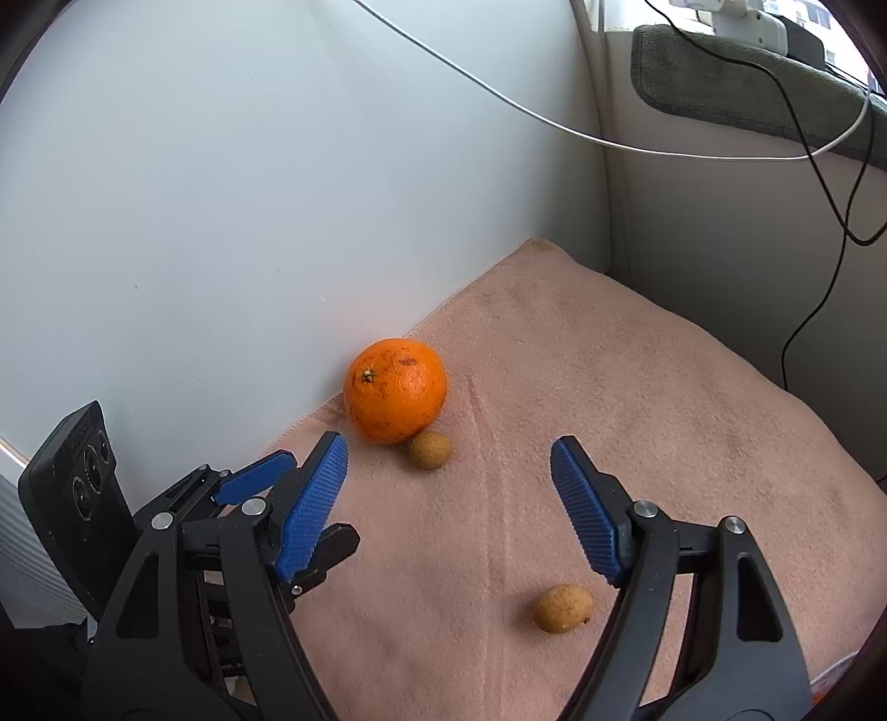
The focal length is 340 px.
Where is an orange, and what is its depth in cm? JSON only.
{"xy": [395, 384], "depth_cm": 20.3}
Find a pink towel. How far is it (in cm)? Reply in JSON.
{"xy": [420, 626], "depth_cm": 14.8}
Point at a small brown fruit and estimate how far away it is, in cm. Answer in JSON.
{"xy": [565, 607], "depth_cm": 12.0}
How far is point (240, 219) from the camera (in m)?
0.160
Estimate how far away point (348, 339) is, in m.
0.252
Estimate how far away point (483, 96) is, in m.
0.202
